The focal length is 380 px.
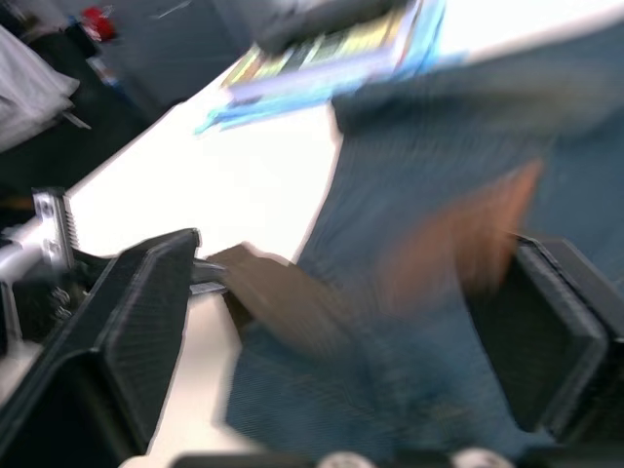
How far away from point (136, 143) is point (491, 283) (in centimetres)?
64.0

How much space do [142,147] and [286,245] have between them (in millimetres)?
403

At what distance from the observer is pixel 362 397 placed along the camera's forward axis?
0.176 m

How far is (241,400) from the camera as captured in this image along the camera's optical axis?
0.200 meters

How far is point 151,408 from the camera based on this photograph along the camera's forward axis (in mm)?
68

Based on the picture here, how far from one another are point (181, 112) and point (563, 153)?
0.557 metres

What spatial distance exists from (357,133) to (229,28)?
650 millimetres

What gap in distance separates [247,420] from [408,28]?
0.414 meters

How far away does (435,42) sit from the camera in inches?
16.43

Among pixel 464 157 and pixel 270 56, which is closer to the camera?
pixel 464 157

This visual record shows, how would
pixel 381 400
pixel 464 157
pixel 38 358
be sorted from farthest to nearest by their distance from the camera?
1. pixel 464 157
2. pixel 381 400
3. pixel 38 358

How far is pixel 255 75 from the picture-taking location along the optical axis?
487 mm

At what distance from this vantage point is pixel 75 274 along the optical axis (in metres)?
0.204

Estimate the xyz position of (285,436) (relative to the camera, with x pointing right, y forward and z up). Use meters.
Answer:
(-0.012, 0.181, -0.098)

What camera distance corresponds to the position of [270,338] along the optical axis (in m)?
0.214

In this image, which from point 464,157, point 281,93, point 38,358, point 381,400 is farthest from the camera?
point 281,93

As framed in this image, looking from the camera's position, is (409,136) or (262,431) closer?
(262,431)

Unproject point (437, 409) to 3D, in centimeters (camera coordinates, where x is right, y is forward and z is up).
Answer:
(5.4, 16.1, -7.7)

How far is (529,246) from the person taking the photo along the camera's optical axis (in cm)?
7.3

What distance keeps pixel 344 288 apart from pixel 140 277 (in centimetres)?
17.1

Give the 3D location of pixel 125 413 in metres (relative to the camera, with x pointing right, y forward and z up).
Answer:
(-0.031, 0.062, -0.030)

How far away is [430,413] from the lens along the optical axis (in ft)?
0.529

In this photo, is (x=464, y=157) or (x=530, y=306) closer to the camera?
(x=530, y=306)
